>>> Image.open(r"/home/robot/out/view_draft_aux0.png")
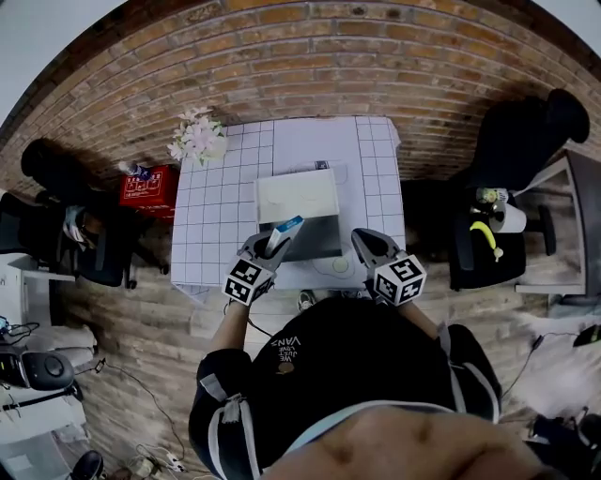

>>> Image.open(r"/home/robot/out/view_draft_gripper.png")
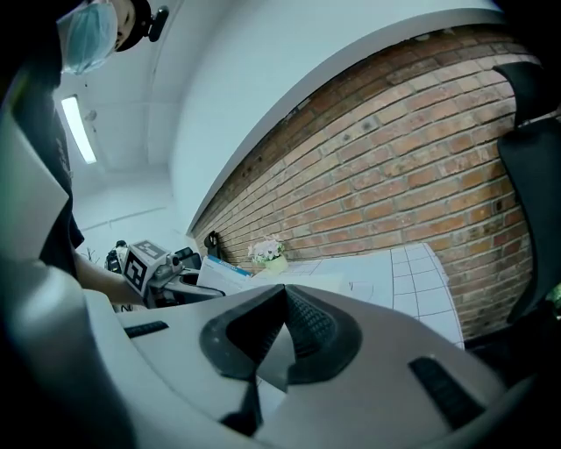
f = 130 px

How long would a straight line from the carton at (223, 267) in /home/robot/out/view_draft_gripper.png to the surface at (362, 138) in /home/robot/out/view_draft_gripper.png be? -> around 57.1 cm
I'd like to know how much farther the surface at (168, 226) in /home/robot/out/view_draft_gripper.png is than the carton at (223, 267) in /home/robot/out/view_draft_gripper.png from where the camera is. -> around 204.1 cm
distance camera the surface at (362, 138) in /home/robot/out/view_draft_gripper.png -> around 38.7 cm
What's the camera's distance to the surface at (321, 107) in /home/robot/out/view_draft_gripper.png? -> around 43.6 cm
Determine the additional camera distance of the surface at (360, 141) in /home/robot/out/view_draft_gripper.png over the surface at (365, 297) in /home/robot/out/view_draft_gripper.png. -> around 12.0 cm
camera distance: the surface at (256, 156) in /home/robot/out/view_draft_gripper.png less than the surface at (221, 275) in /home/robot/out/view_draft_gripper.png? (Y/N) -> N
